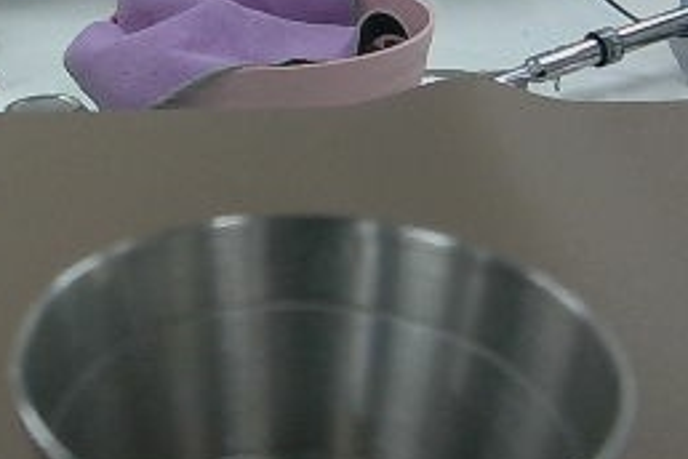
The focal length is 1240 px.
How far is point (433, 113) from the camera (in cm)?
53.8
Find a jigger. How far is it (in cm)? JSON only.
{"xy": [324, 436], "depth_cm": 22.7}
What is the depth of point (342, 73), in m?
0.638
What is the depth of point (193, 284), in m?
0.228
